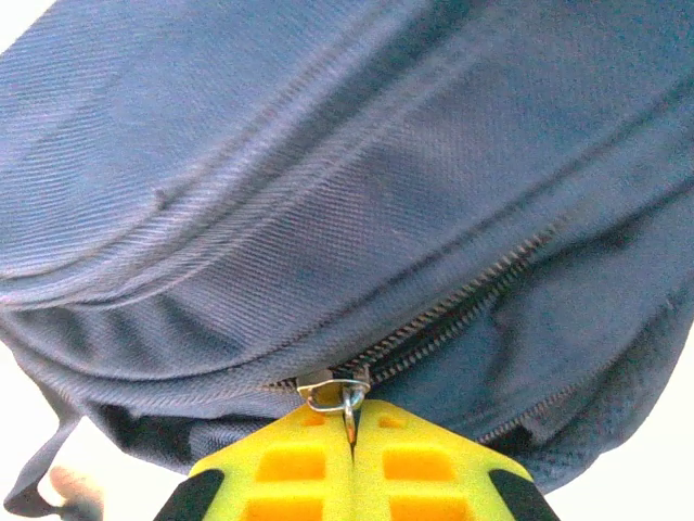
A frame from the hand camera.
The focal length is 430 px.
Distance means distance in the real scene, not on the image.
The vector from the spot at pixel (85, 481) to the spot at pixel (337, 457) has a length of 8 inches.
As the crow flies, the spot at pixel (275, 351) to the spot at pixel (256, 433) is 1 inch.
Checking the spot at pixel (275, 351) against the spot at pixel (256, 433), the one with less depth is the spot at pixel (256, 433).
The estimated depth of the spot at pixel (313, 352) from the camera is 4 inches.
